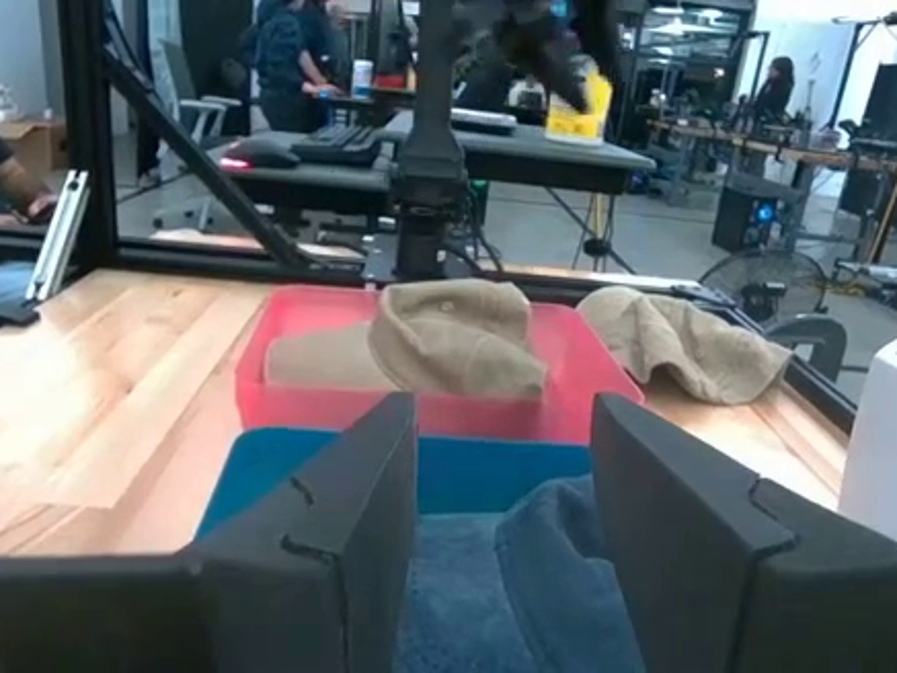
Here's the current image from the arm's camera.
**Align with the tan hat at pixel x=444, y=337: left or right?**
Left, no doubt.

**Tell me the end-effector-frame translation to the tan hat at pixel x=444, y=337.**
Go 1.3 centimetres to the left, 10.9 centimetres down and 28.7 centimetres forward.

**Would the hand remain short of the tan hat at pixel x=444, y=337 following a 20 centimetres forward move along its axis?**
yes

